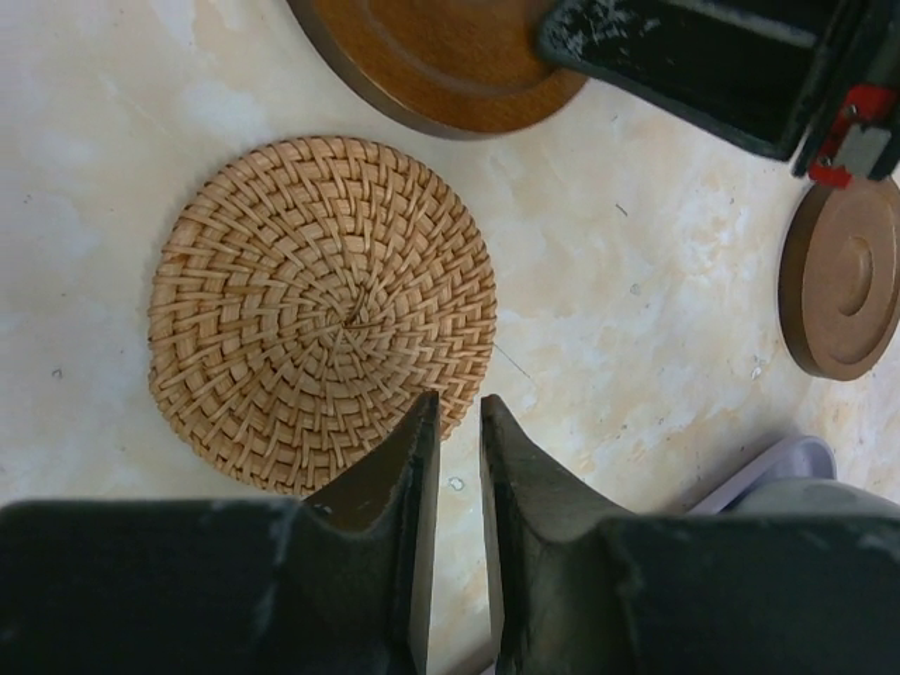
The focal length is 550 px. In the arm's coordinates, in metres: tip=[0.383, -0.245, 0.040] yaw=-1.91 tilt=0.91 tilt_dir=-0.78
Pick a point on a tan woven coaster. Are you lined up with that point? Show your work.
Tan woven coaster: pixel (324, 281)
Where the gripper would land, going straight down: (422, 394)
Gap right in the image ~ -0.033 m
Gap up in the image ~ 0.035 m
Image right, in the arm's axes = (cos(yaw), sin(yaw)) = (cos(-1.91), sin(-1.91)) = (-0.333, -0.943)
Image up, in the arm's axes = (-sin(yaw), cos(yaw)) = (0.943, -0.333)
Move = gap right * image right + gap up * image up = -0.033 * (-0.333, -0.943) + 0.035 * (0.943, -0.333) = (0.044, 0.019) m
Goal = tip + move = (0.383, -0.245) + (0.044, 0.019) = (0.427, -0.226) m
Length of the move = sqrt(0.044**2 + 0.019**2) = 0.048 m
Lined up (within 0.02 m)? 0.048 >= 0.02, so no
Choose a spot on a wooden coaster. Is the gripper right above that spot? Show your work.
Wooden coaster: pixel (838, 281)
Where the gripper would land, going straight down: (422, 394)
Gap right in the image ~ 0.232 m
Gap up in the image ~ 0.037 m
Image right, in the arm's axes = (cos(yaw), sin(yaw)) = (cos(-1.91), sin(-1.91)) = (-0.333, -0.943)
Image up, in the arm's axes = (-sin(yaw), cos(yaw)) = (0.943, -0.333)
Move = gap right * image right + gap up * image up = 0.232 * (-0.333, -0.943) + 0.037 * (0.943, -0.333) = (-0.042, -0.231) m
Goal = tip + move = (0.383, -0.245) + (-0.042, -0.231) = (0.341, -0.476) m
Length of the move = sqrt((-0.042)**2 + (-0.231)**2) = 0.235 m
Lined up (within 0.02 m)? 0.235 >= 0.02, so no
